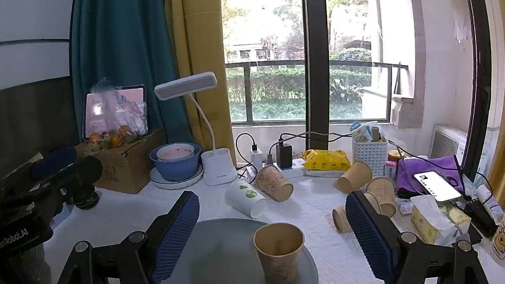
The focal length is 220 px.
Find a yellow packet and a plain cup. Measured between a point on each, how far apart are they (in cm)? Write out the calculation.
Yellow packet: at (317, 159), depth ≈ 60.4 cm
Plain cup: at (278, 242), depth ≈ 30.6 cm
Offset across the image ≈ 15.1 cm
Depth offset = 60.4 - 30.6 = 29.8 cm
Total distance = √(offset across the image² + depth offset²) = √(15.1² + 29.8²) = 33.4 cm
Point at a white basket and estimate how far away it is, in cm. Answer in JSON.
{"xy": [372, 153], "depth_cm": 55.1}
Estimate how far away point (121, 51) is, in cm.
56.7
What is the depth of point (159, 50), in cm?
53.3
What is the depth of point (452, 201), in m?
0.33
